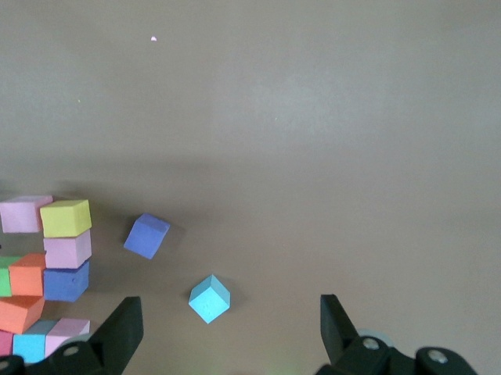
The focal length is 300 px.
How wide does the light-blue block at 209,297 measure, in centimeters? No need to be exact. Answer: I'd put it at 8 cm.
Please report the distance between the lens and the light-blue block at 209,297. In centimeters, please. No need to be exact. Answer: That's 61 cm.
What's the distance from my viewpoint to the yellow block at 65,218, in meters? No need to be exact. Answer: 0.56 m from the camera.
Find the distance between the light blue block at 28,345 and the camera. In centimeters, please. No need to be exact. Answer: It's about 61 cm away.
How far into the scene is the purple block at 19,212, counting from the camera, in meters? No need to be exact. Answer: 0.56 m.
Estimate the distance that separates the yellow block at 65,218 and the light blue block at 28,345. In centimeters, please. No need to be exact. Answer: Close to 29 cm.
